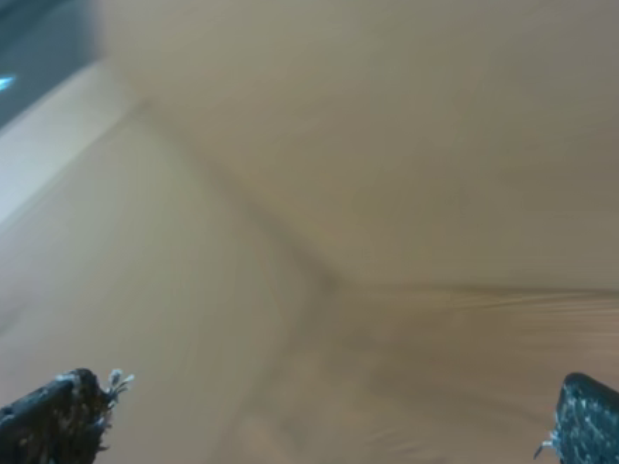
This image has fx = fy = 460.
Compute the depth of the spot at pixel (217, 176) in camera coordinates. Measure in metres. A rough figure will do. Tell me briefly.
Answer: The spot at pixel (217, 176) sits about 1.02 metres away.
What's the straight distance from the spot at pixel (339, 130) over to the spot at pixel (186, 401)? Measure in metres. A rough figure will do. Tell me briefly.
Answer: The distance is about 0.79 metres.
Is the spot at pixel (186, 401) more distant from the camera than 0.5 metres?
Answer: yes
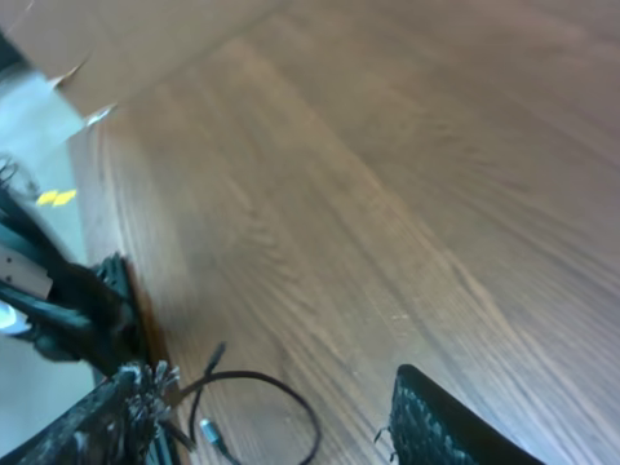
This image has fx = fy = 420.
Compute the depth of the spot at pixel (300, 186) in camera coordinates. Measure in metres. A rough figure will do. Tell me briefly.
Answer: The spot at pixel (300, 186) sits about 0.60 metres away.
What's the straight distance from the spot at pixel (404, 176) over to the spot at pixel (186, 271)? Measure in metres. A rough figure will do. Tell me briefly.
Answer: The distance is about 0.32 metres.
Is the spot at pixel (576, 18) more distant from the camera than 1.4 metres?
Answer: no
